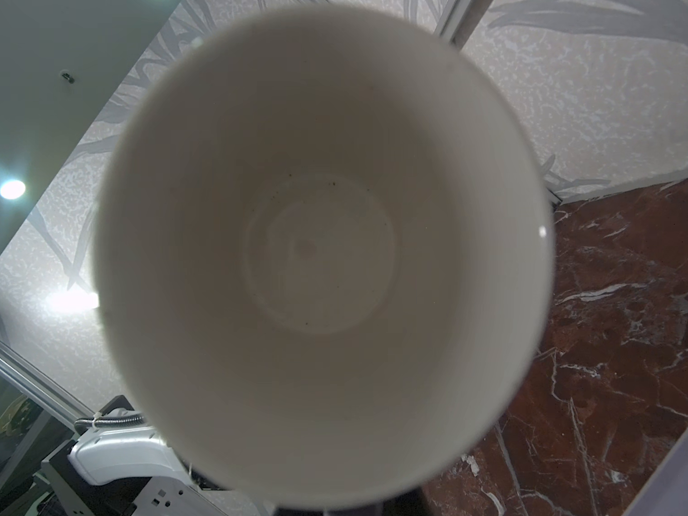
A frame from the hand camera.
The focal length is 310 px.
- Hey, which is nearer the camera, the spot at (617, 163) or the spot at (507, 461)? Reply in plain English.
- The closer one is the spot at (507, 461).
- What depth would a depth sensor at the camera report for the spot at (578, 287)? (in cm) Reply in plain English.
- 46.0 cm or so.
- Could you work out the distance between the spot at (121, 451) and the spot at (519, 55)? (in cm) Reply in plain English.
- They're about 71.9 cm apart.
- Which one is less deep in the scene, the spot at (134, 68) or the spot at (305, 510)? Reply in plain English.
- The spot at (305, 510) is closer.
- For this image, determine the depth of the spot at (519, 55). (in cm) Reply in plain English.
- Depth: 47.8 cm.
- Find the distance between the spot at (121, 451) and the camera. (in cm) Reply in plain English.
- It's about 32.0 cm away.
